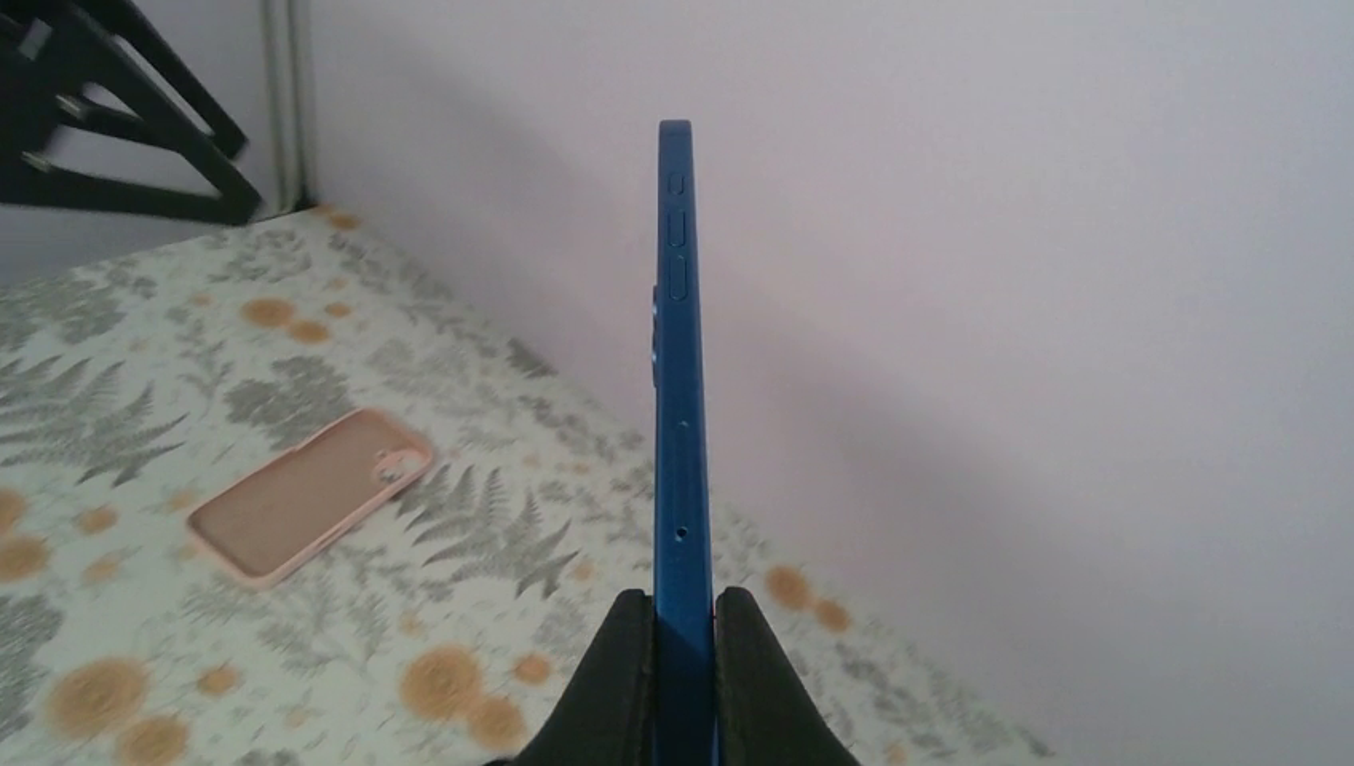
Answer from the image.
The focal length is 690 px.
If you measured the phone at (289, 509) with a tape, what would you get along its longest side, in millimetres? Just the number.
153
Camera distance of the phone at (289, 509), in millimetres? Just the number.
462
